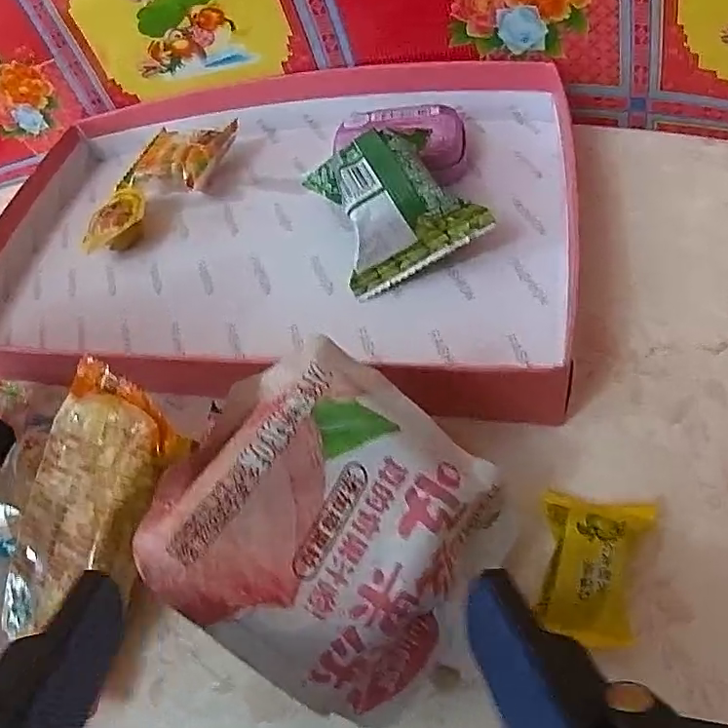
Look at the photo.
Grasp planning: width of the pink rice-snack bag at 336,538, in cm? The pink rice-snack bag at 336,538: about 6.7cm.
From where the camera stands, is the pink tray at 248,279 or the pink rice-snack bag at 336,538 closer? The pink rice-snack bag is closest.
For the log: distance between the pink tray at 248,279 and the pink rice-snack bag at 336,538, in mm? Around 146mm.
